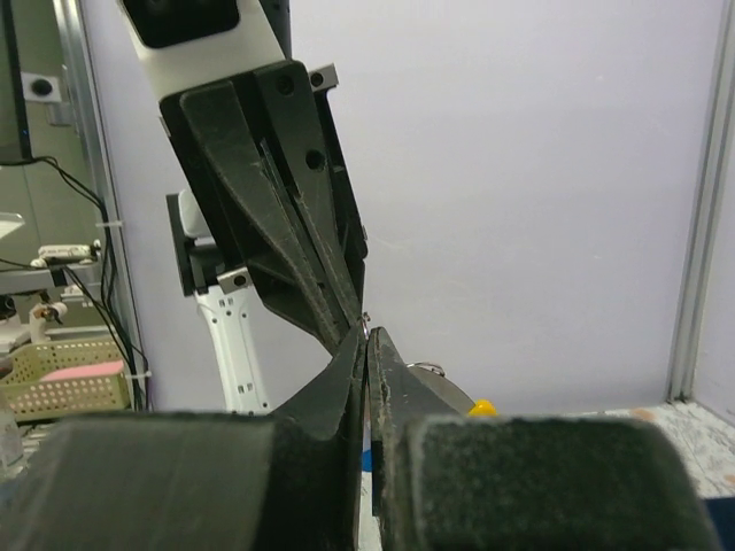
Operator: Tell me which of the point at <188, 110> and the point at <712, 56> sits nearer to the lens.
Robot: the point at <188, 110>
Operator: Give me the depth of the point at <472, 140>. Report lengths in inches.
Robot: around 29.3 inches
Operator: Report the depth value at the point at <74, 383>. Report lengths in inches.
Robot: around 33.0 inches
